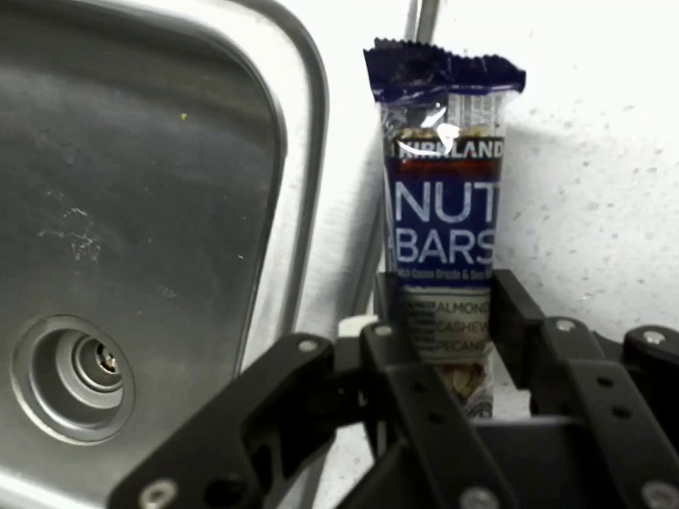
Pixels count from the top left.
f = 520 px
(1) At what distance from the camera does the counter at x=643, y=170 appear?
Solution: approximately 18.9 centimeters
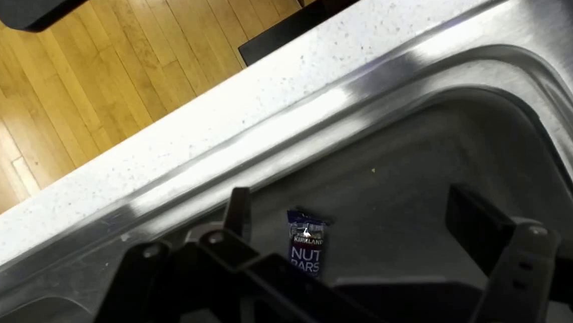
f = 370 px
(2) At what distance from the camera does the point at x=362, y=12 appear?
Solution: approximately 24.3 centimeters
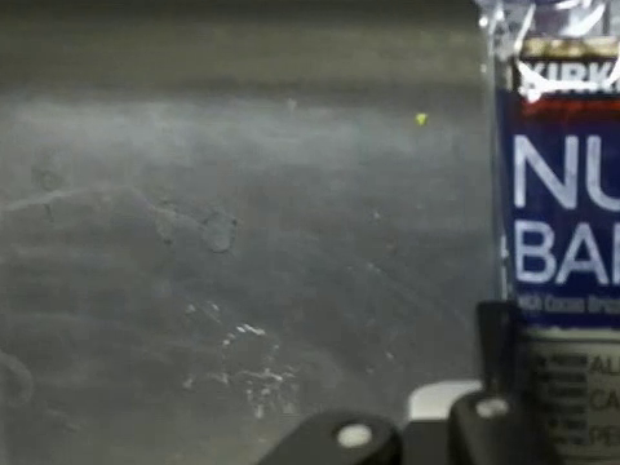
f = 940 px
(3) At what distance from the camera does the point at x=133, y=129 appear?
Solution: approximately 39.1 centimeters
